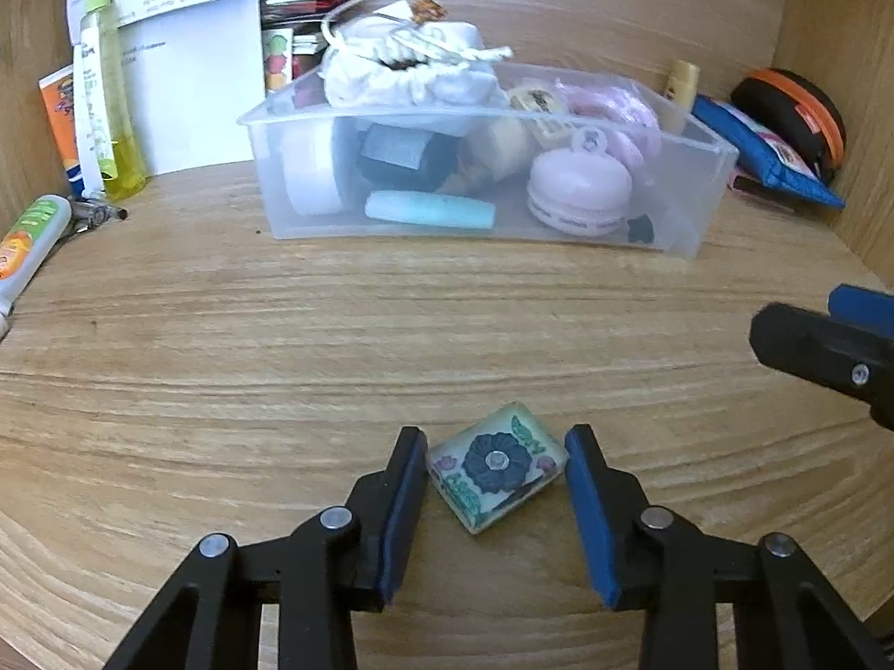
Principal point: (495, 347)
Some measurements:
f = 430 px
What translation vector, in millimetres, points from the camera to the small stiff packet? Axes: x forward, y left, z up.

(117, -1, -36)

